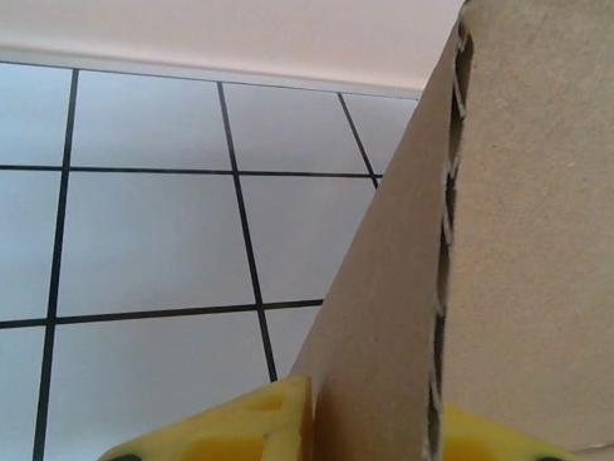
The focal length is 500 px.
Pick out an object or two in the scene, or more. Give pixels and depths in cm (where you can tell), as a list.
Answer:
- box (371, 334)
- tiled worktop (145, 234): 28.0 cm

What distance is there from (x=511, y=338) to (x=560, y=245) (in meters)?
0.04

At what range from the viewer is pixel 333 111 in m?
0.40

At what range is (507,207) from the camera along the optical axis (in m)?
0.09

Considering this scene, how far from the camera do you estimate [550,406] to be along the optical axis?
20.0 centimetres

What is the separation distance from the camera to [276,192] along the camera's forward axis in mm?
326

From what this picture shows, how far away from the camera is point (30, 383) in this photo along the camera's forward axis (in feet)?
0.71

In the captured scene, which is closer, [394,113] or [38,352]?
[38,352]

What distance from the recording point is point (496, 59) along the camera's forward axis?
6.6 centimetres

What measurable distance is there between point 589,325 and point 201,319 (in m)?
0.18

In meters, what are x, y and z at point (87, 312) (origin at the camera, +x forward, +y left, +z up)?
(0.244, 0.106, -0.039)

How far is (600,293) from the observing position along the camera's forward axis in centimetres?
12.9

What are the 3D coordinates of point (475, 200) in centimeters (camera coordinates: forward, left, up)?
(9.0, -3.1, 0.6)

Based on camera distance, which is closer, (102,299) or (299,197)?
(102,299)

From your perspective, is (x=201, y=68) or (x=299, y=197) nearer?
(x=299, y=197)

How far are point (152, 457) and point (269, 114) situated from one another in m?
0.33

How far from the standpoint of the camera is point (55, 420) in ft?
0.69
